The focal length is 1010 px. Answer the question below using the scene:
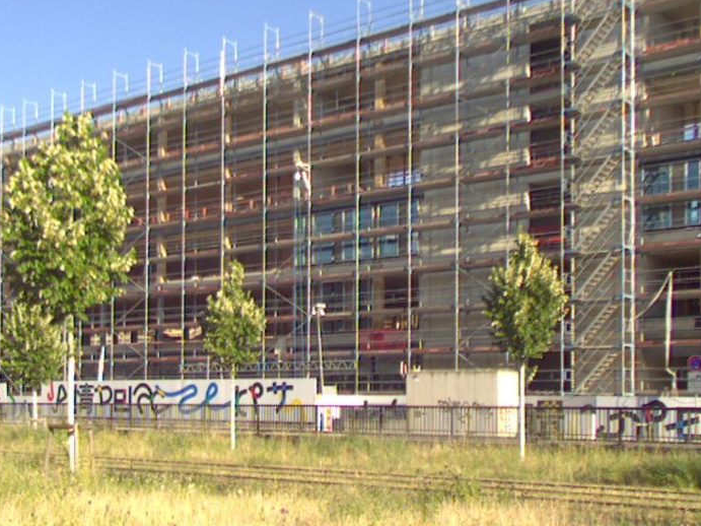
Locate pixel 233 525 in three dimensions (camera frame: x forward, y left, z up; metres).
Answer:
(10.01, 1.18, -2.58)

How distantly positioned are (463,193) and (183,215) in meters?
19.2

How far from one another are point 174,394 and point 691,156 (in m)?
26.4

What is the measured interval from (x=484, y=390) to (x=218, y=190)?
22905 millimetres

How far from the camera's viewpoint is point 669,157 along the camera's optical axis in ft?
152

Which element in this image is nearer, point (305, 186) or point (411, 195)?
point (411, 195)

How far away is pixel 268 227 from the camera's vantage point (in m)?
59.5

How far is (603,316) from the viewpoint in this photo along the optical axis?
44.4m

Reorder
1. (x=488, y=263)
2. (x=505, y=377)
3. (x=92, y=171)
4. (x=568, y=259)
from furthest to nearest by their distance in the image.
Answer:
(x=488, y=263)
(x=568, y=259)
(x=505, y=377)
(x=92, y=171)

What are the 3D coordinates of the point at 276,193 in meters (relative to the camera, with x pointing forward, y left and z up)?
(65.14, 4.80, 4.27)

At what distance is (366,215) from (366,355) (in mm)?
7209

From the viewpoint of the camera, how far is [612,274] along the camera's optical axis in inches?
1867

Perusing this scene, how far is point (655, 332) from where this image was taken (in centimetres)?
4611

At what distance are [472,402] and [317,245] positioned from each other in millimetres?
14505

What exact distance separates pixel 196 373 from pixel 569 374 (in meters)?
24.1

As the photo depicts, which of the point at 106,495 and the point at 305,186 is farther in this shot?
the point at 305,186

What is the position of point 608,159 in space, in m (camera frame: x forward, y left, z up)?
(45.06, -10.61, 4.06)

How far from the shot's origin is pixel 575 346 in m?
44.8

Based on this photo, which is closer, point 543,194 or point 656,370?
point 656,370

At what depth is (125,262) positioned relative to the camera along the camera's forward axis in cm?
1565

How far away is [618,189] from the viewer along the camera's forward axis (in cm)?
4777

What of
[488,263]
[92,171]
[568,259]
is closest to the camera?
[92,171]

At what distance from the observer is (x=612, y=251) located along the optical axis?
47595 mm
